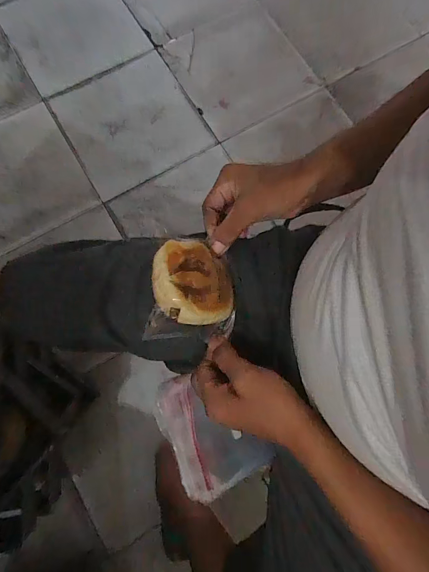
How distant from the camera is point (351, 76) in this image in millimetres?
1099

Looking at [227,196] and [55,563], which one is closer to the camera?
[227,196]

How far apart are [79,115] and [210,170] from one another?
424mm

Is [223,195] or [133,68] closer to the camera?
[223,195]

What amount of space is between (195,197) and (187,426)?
0.691 m

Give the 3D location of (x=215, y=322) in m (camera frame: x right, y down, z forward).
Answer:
(0.000, 0.040, 0.368)

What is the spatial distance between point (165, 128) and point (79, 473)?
0.976 metres

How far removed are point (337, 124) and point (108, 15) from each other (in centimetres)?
99.4

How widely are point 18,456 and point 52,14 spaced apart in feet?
4.988

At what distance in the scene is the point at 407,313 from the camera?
214mm

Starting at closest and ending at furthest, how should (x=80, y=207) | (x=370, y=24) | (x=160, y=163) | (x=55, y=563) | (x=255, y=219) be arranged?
(x=255, y=219) → (x=55, y=563) → (x=80, y=207) → (x=160, y=163) → (x=370, y=24)

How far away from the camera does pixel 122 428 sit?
0.830m

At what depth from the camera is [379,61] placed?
3.660 feet

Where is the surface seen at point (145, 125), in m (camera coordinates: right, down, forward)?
(-0.215, -0.495, 1.003)

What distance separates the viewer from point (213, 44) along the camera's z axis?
3.730ft

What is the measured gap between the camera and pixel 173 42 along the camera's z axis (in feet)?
3.479

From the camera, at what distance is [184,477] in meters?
0.425

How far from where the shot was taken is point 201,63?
109.2 cm

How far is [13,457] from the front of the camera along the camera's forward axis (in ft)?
1.656

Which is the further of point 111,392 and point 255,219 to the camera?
point 111,392

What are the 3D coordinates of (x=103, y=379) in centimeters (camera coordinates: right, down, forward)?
(-28.8, 24.1, 83.6)

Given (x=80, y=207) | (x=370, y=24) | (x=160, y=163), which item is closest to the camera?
(x=80, y=207)

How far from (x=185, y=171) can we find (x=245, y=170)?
643mm
